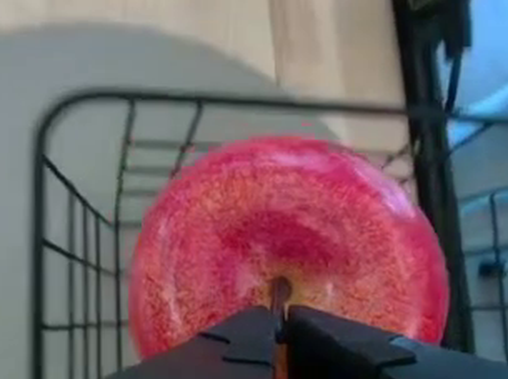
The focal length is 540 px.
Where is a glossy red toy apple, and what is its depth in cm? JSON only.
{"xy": [283, 256], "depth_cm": 12.4}
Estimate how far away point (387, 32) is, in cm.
38.7
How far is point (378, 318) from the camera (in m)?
0.121
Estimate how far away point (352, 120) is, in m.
0.368
